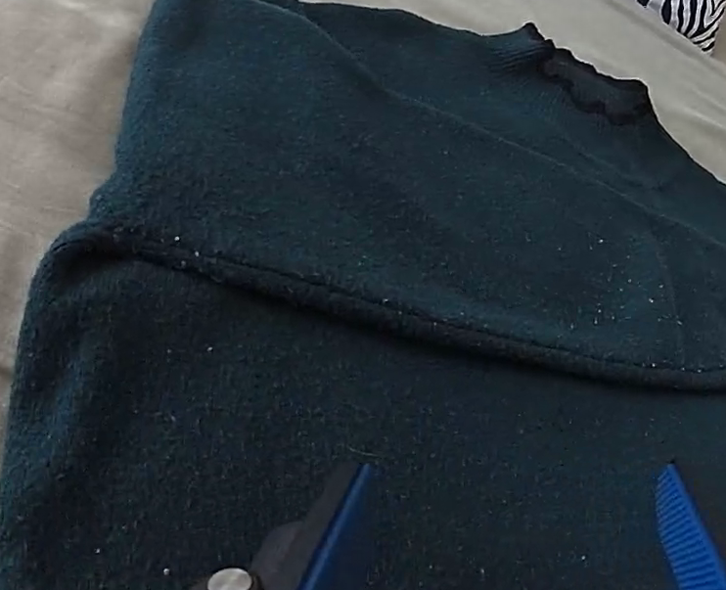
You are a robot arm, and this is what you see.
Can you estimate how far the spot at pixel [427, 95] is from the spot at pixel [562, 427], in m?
0.163m
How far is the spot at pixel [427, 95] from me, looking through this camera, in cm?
26.8cm
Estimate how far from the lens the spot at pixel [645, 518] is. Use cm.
17.9cm
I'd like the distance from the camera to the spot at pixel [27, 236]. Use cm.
15.7cm
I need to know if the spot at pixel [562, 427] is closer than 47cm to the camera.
yep
